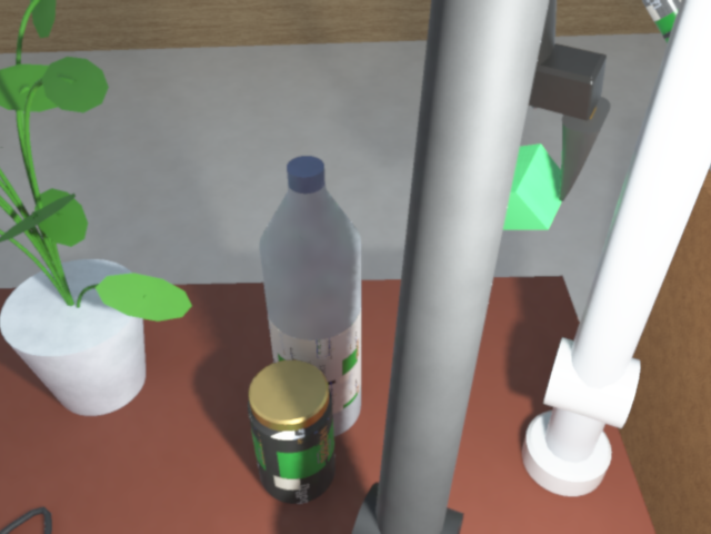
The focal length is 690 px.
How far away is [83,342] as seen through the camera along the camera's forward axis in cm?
66.3

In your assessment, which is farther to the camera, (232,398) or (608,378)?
(232,398)

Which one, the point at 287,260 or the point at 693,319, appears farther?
the point at 693,319

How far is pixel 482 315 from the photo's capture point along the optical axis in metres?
0.366

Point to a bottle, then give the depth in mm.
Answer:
(316,286), 576 mm

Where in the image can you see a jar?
[292,431]

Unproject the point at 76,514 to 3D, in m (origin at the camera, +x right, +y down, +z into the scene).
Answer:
(-0.267, 0.236, 0.665)

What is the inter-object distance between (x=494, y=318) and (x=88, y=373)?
46.6 centimetres

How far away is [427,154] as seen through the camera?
315 millimetres

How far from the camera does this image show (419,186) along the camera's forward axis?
326mm

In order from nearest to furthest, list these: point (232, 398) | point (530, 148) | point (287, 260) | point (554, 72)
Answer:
point (554, 72), point (287, 260), point (530, 148), point (232, 398)

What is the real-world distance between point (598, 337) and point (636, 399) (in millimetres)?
494

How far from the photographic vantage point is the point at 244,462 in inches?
27.77

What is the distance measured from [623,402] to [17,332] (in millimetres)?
562

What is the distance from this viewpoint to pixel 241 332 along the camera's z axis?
836mm

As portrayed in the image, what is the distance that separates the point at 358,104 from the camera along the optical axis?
2.549m

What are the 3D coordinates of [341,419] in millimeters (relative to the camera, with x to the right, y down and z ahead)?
(-14, 157, 714)

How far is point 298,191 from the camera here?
0.547 metres

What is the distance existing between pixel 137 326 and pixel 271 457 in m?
0.204
